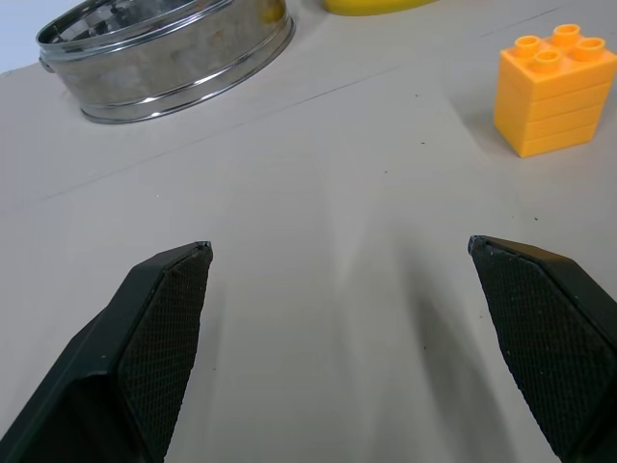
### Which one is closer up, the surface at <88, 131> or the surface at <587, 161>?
The surface at <587, 161>.

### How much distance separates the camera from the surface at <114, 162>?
~26.8cm.

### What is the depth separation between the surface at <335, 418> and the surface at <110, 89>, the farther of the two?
~17.4cm.

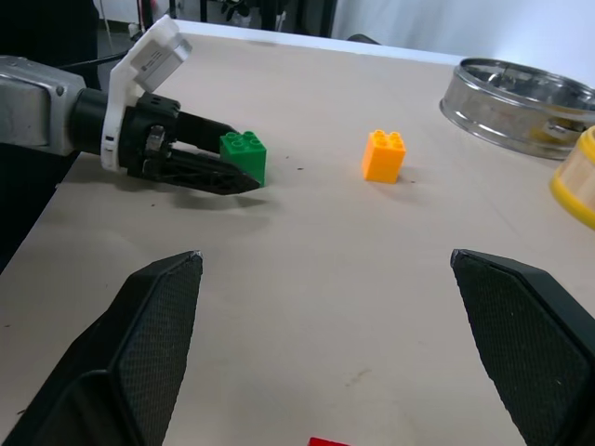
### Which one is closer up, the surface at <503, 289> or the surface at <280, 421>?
The surface at <503, 289>.

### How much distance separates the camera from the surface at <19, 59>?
~25.3cm.

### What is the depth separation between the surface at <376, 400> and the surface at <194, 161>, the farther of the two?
~8.3cm.

